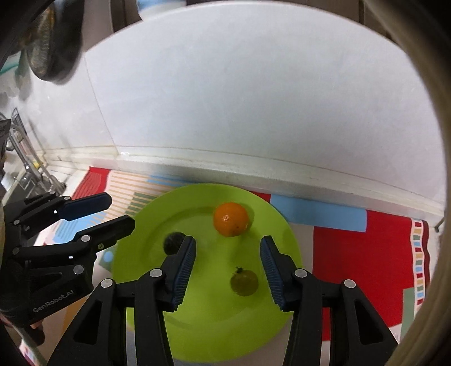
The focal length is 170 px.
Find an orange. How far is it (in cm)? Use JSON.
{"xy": [230, 220], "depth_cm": 18.5}
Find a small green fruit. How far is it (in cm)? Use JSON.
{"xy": [244, 282], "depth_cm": 15.1}
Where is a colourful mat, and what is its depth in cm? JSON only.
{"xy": [352, 253], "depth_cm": 17.7}
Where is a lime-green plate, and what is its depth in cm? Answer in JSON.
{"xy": [194, 203], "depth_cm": 22.7}
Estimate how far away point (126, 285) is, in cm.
6.6
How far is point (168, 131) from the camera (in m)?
0.21
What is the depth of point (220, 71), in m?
0.14
